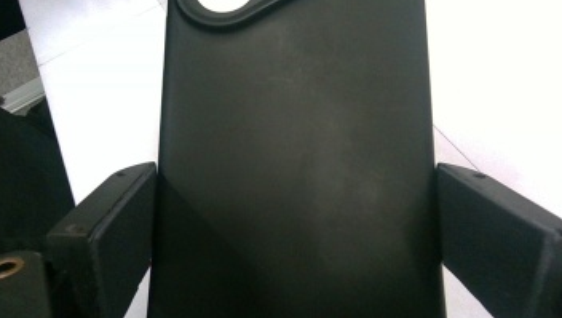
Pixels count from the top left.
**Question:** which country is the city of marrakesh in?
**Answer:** morocco

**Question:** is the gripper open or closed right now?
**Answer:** it's open wide, with the flat black thing between its fingers.

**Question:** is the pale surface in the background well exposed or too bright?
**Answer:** it's too bright, with big parts of it washed out to white.

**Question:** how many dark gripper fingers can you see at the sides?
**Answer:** there are two, one on each side.

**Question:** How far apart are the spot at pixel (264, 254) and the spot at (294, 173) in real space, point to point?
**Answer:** 20 mm

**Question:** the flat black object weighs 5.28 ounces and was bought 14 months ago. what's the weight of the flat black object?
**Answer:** 5.28 ounces

